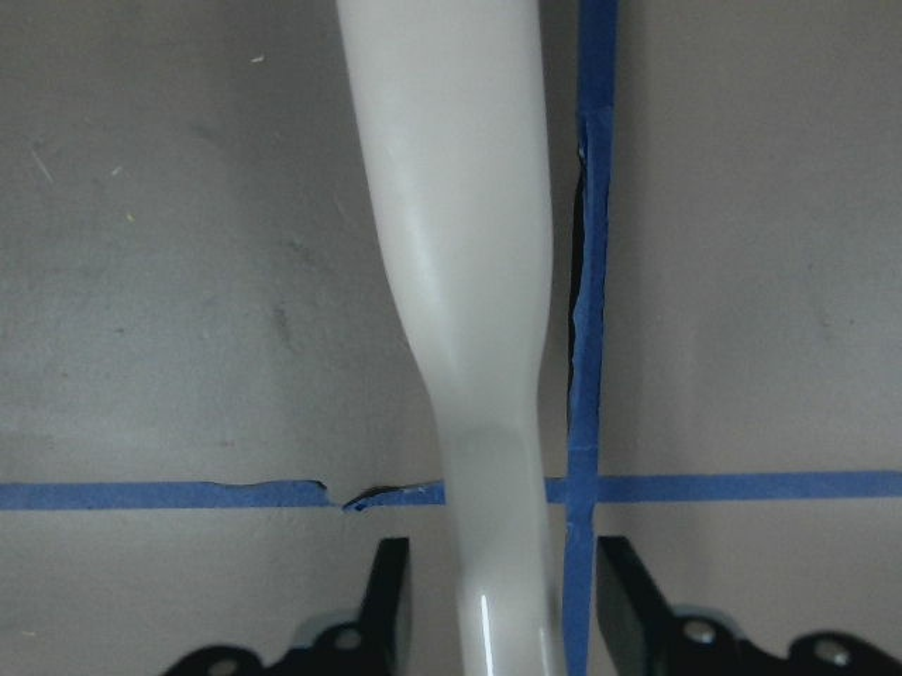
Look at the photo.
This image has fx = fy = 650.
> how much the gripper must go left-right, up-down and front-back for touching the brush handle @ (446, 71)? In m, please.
Left 0.013 metres; up 0.114 metres; back 0.018 metres.
